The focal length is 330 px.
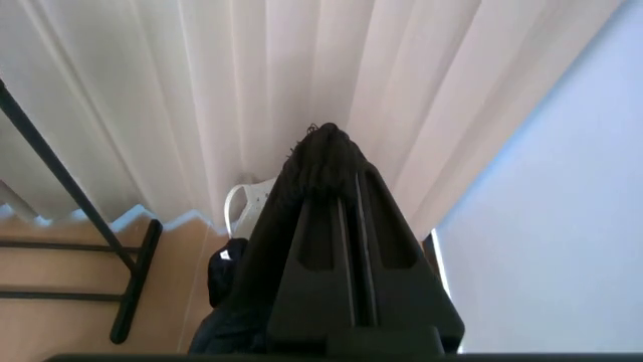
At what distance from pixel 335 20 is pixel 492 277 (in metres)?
0.74

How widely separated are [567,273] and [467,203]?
1.254 ft

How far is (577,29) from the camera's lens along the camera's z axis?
59.4cm

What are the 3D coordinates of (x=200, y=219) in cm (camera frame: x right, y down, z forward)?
(-45.1, 14.8, 124.1)

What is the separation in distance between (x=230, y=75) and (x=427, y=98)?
17.45 inches

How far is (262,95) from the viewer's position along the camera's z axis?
736 mm

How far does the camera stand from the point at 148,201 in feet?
3.48

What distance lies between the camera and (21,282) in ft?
3.37

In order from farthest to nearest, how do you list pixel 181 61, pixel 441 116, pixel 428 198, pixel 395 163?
pixel 428 198 > pixel 395 163 > pixel 441 116 > pixel 181 61

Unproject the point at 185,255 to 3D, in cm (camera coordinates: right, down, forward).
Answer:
(-47.1, 26.5, 114.8)

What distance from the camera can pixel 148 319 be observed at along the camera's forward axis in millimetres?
1007

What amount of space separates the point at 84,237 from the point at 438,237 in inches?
49.64

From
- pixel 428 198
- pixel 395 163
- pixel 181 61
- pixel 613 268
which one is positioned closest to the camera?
pixel 613 268

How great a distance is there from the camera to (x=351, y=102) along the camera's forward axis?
758mm

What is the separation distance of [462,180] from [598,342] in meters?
0.48

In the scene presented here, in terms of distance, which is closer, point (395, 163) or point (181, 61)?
point (181, 61)

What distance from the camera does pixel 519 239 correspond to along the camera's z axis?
77.2 cm

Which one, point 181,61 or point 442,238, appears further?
point 442,238

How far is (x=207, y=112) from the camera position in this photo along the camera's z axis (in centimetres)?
77.6

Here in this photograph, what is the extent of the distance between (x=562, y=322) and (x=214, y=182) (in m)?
0.91

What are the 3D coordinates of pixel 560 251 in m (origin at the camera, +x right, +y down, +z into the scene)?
(0.490, 0.145, 0.658)

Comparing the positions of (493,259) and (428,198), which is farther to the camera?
(428,198)

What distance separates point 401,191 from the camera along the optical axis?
1.02m
